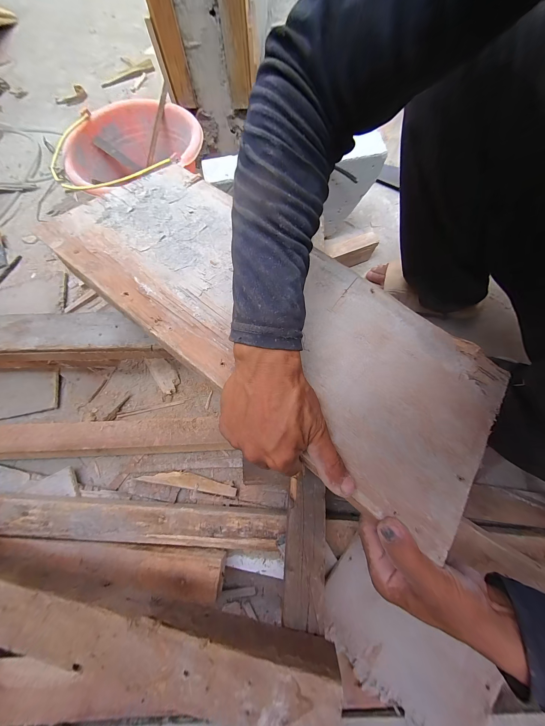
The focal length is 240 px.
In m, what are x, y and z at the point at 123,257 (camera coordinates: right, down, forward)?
(-0.193, -0.137, 0.313)

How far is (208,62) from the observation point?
535mm

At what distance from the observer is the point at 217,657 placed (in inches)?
9.28

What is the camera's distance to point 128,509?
41.2 cm

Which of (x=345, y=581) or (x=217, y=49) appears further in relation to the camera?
(x=217, y=49)

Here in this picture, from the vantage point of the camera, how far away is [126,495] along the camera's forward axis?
459mm

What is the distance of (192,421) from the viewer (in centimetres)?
48.7

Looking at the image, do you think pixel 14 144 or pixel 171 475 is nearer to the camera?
pixel 171 475

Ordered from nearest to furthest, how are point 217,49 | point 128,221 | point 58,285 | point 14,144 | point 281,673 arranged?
point 281,673, point 128,221, point 217,49, point 58,285, point 14,144

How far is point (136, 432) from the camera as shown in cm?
47.0

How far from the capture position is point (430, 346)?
31.2 centimetres

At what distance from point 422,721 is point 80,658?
0.46 metres

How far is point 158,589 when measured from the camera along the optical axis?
0.37 meters

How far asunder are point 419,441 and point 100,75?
1.59 meters

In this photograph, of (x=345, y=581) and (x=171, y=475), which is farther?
(x=171, y=475)

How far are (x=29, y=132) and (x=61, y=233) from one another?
982 mm

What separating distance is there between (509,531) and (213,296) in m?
0.63

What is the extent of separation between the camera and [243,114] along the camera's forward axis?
0.63m

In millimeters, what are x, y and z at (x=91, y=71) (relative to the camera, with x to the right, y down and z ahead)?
(-708, -1141, 941)

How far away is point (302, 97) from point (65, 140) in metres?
0.65

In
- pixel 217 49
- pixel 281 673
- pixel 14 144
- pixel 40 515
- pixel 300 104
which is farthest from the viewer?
pixel 14 144

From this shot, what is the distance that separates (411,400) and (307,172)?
25.1 cm

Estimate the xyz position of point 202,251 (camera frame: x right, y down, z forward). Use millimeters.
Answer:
(-97, -154, 333)
